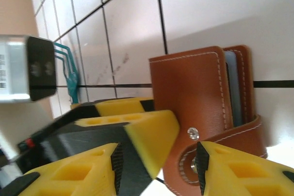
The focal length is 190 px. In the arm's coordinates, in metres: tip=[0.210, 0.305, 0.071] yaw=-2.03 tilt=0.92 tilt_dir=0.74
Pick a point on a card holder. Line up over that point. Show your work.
Card holder: pixel (194, 89)
Spot straight below the gripper: (208, 129)
Error right in the image ≈ -0.010 m
Error up in the image ≈ 0.024 m
Image right, in the arm's axes = (cos(yaw), sin(yaw)) = (cos(-2.03), sin(-2.03)) = (-0.443, -0.896)
Image up, in the arm's axes = (-sin(yaw), cos(yaw)) = (0.896, -0.443)
Move = error right × image right + error up × image up = -0.010 × (-0.443, -0.896) + 0.024 × (0.896, -0.443) = (0.026, -0.002) m
New position = tip + move = (0.210, 0.305) + (0.026, -0.002) = (0.236, 0.303) m
Length of the move = √(0.026² + (-0.002)²) = 0.026 m
Lined up before the move (within 0.02 m)? 0.026 ≥ 0.02, so no
